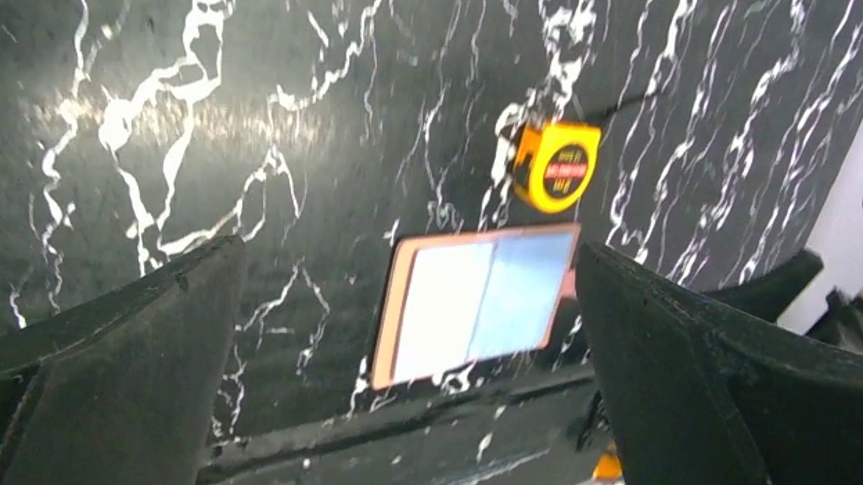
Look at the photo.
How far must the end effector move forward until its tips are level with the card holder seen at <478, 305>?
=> approximately 11.2 cm
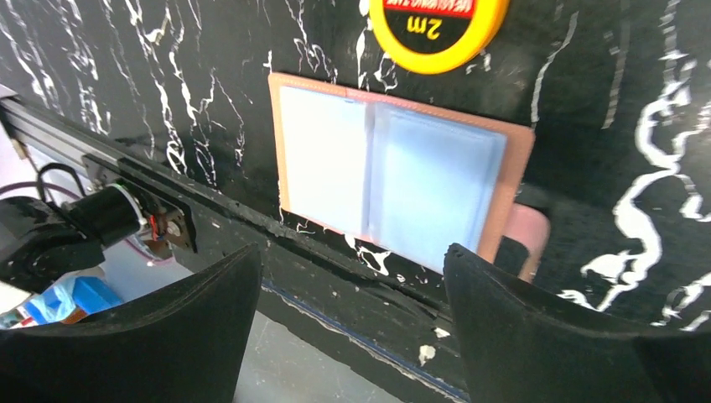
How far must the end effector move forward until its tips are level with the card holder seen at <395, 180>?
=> approximately 6.7 cm
